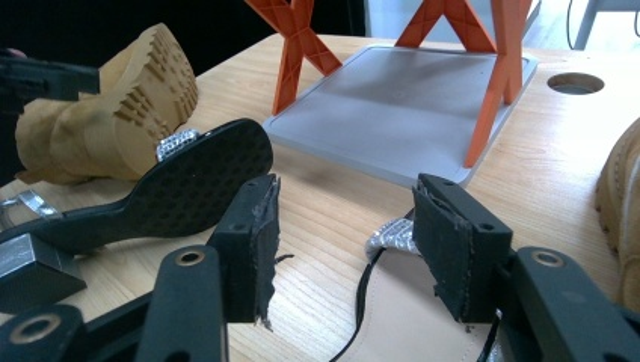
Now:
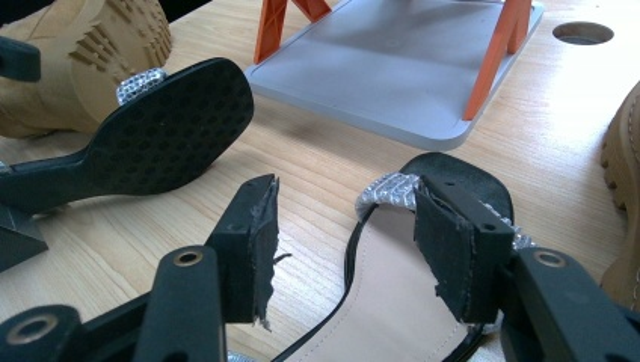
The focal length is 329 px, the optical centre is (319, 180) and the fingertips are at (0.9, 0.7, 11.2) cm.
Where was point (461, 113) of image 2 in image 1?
[462, 161]
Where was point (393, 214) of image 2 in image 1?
[399, 257]
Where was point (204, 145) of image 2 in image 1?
[228, 193]
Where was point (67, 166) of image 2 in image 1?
[110, 213]
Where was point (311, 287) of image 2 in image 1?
[325, 325]
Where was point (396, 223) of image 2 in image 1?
[402, 266]
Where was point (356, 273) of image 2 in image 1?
[367, 312]
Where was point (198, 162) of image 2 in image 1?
[222, 207]
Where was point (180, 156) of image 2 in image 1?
[207, 202]
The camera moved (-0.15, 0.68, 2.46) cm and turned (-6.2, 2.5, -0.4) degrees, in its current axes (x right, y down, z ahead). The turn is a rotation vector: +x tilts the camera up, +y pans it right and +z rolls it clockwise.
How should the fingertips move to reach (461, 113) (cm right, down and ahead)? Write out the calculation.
Match in image 1: (462, 161)
Lens distortion: small
Without the rotation = (462, 161) rotated by (6.2, -2.5, 0.4) degrees = (447, 127)
Shift in x = 447 - 461 = -14 px
Pixels from centre = 447 - 319 = 128 px
Depth = (focal length * move right - pixels from centre * move ahead) / shift = (329 * (-0.15) - 128 * 2.46) / (-14) = (-49.35 - 314.88) / (-14) = -364.23 / (-14) = 26.0 cm
Right of the camera = (x - centre x) * depth / focal length = (461 - 319) * 26.0 / 329 = 11.2 cm
Down from the camera = (y - centre y) * depth / focal length = (113 - 180) * 26.0 / 329 = -5.3 cm
Offset = (right, down, depth) - fingertips = (11.2, -5.3, 26.0) - (0.9, 0.7, 11.2) = (10.3, -6.0, 14.8) cm
Between the fingers? no
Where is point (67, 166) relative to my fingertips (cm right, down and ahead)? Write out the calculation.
Match in image 1: (110, 213)
Lens distortion: small
Without the rotation = (110, 213) rotated by (6.2, -2.5, 0.4) degrees = (90, 176)
Shift in x = 90 - 67 = 23 px
Pixels from centre = 90 - 319 = -229 px
Depth = (focal length * move right - pixels from centre * move ahead) / shift = (329 * (-0.15) - (-229) * 2.46) / 23 = (-49.35 - (-563.34)) / 23 = 513.99 / 23 = 22.3 cm
Right of the camera: about -17.3 cm
Down from the camera: about -0.9 cm
Offset = (right, down, depth) - fingertips = (-17.3, -0.9, 22.3) - (0.9, 0.7, 11.2) = (-18.2, -1.6, 11.1) cm
Between the fingers? no
